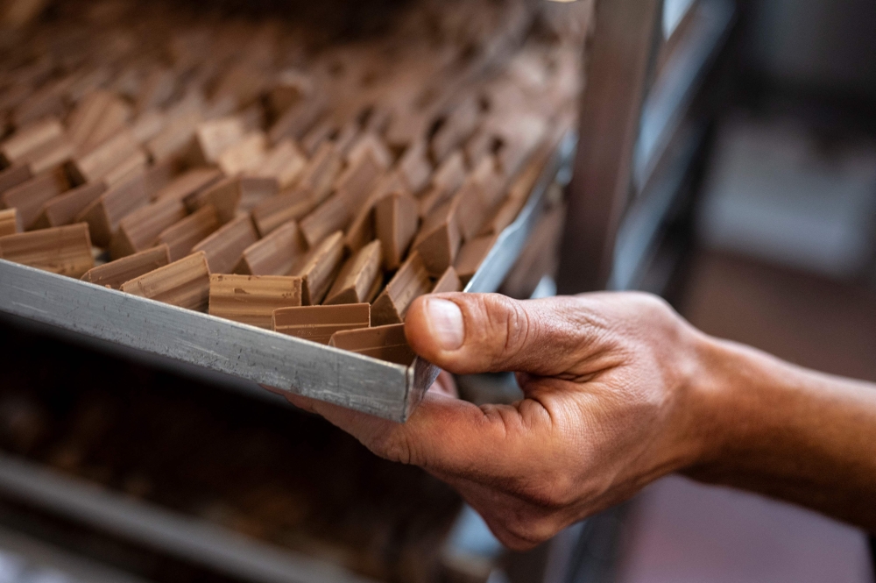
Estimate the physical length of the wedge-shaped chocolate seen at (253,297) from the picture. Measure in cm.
Around 3.1 centimetres, longest side.
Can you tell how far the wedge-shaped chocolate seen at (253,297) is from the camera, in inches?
Close to 13.1 inches.
